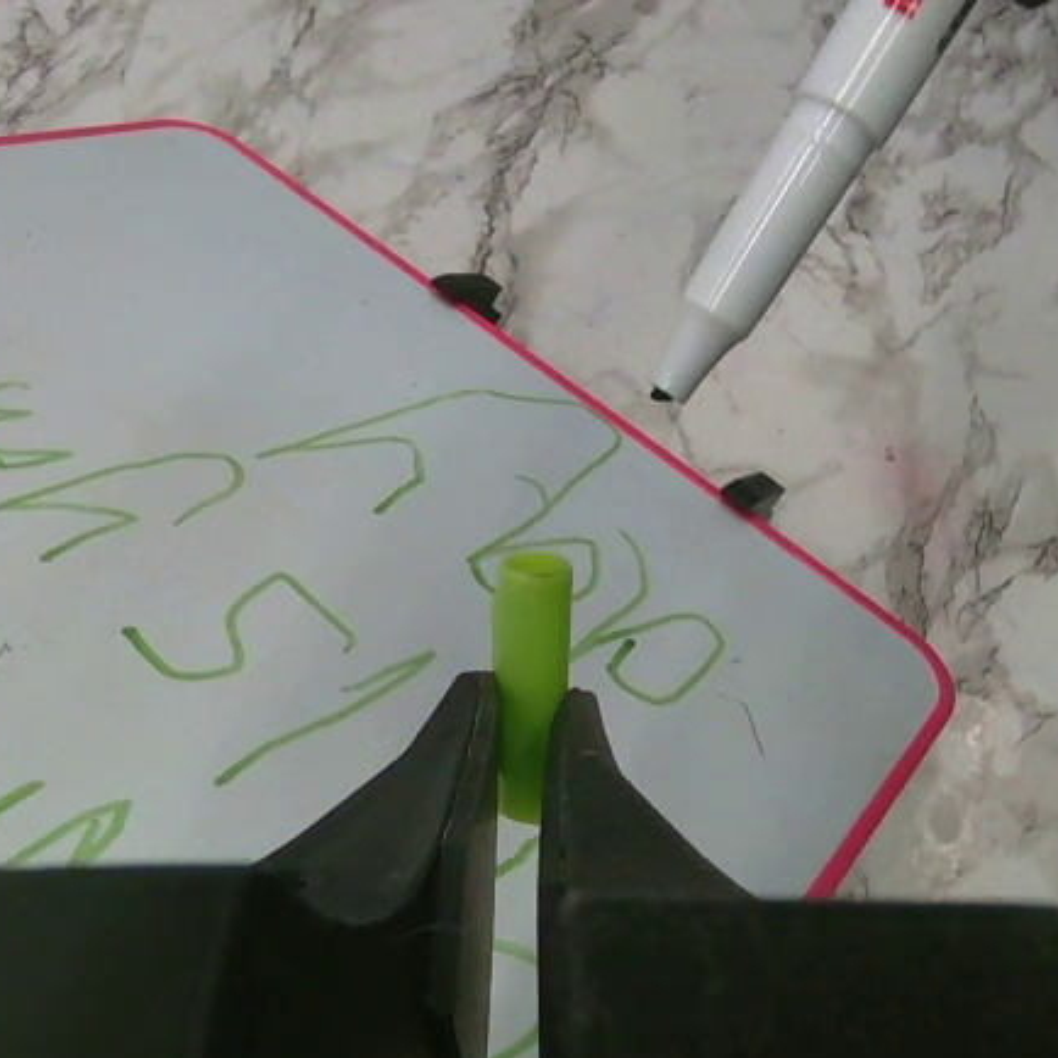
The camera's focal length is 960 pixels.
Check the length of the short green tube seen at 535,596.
Approximately 42 mm.

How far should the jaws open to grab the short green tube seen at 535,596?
Approximately 10 mm.

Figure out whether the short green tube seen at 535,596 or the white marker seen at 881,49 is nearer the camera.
The white marker.

